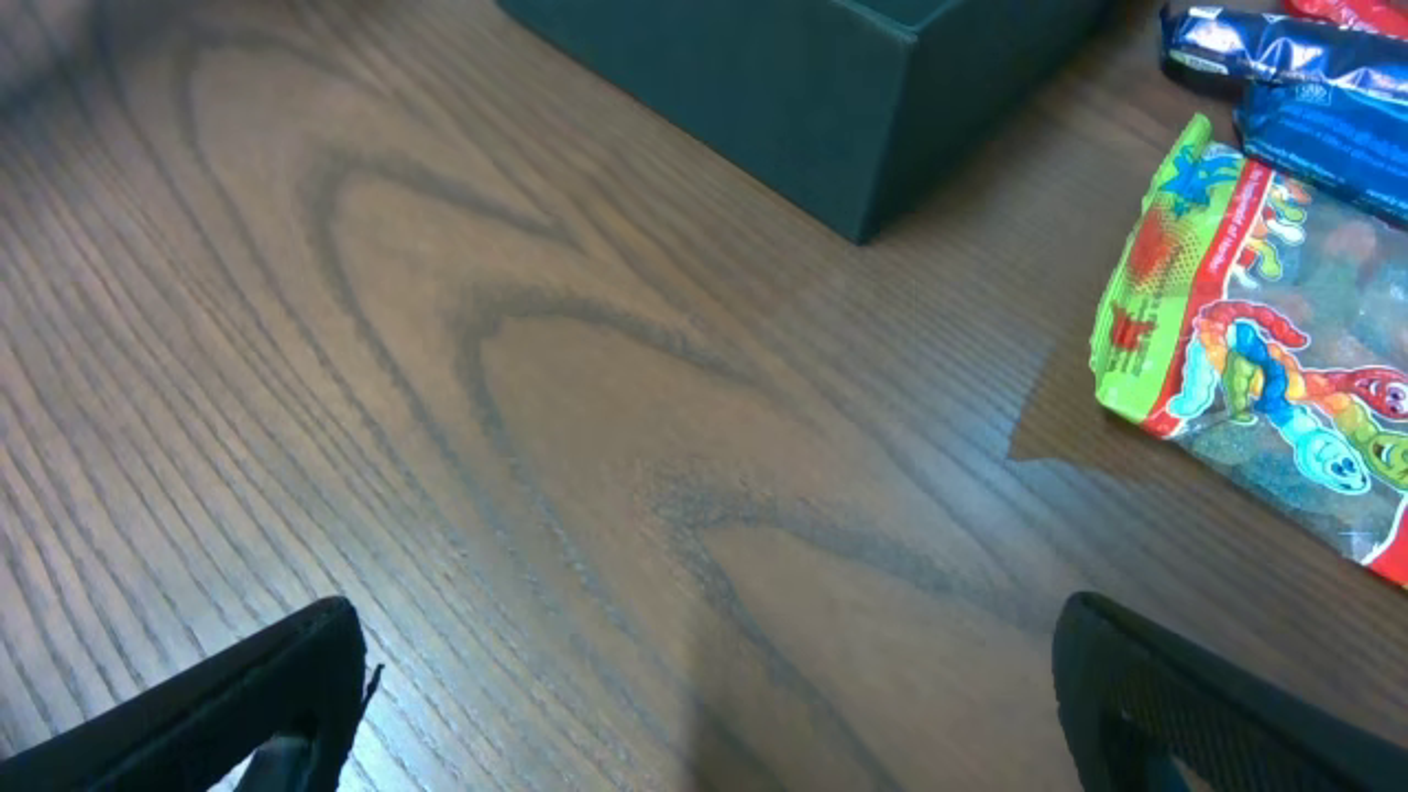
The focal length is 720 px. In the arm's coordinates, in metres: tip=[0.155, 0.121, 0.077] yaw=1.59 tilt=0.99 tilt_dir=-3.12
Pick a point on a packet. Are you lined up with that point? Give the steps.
Packet: pixel (1248, 342)
Spot straight below the gripper: (697, 737)
Error right in the image ~ 0.158 m
Error up in the image ~ 0.103 m
Image right, in the arm's axes = (cos(yaw), sin(yaw)) = (cos(1.59), sin(1.59)) = (-0.019, 1.000)
Image up, in the arm's axes = (-sin(yaw), cos(yaw)) = (-1.000, -0.019)
Move = error right * image right + error up * image up = 0.158 * (-0.019, 1.000) + 0.103 * (-1.000, -0.019) = (-0.106, 0.156) m
New position = tip + move = (0.155, 0.121) + (-0.106, 0.156) = (0.049, 0.277) m
Distance to move = sqrt((-0.106)**2 + 0.156**2) = 0.189 m
Lined up (within 0.02 m)? 0.189 >= 0.02, so no
